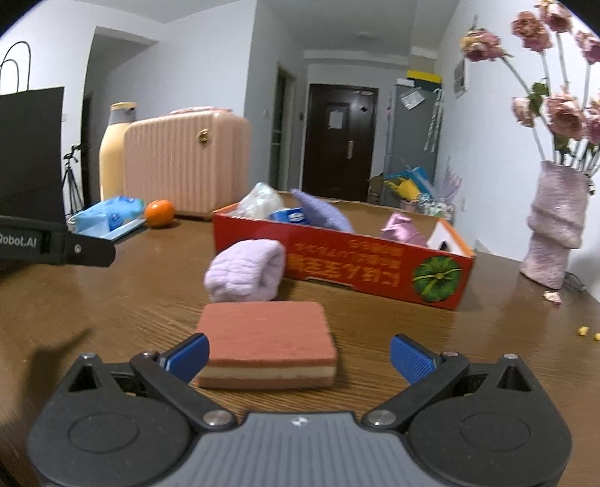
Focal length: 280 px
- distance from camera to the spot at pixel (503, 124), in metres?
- 0.955 metres
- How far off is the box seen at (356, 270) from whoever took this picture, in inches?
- 12.4 inches
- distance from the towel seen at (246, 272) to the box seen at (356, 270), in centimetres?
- 13.0 centimetres
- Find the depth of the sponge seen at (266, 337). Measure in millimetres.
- 189 millimetres
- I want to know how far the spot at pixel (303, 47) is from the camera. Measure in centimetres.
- 341.9 centimetres
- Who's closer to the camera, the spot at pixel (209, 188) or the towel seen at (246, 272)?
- the towel seen at (246, 272)
